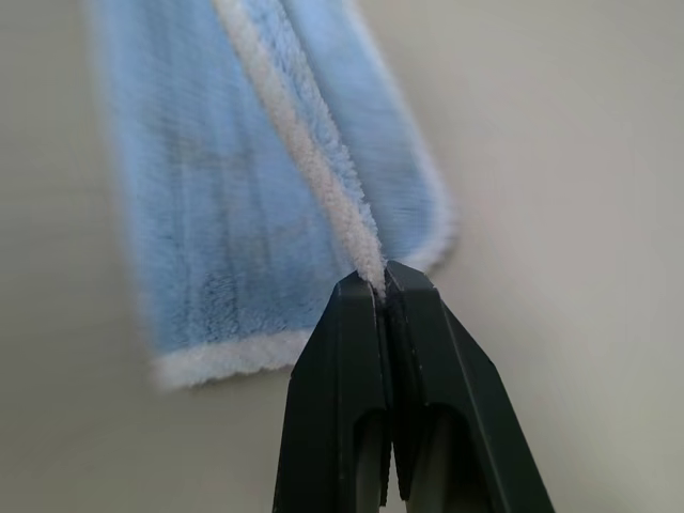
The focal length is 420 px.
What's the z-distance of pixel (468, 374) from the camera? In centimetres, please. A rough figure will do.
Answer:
I'd say 6 centimetres.
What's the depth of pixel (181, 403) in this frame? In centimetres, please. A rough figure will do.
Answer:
The camera is 10 centimetres from pixel (181, 403).
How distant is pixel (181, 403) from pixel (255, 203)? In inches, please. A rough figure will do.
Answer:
I'd say 2 inches.
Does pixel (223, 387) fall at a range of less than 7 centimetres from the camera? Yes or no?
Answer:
no
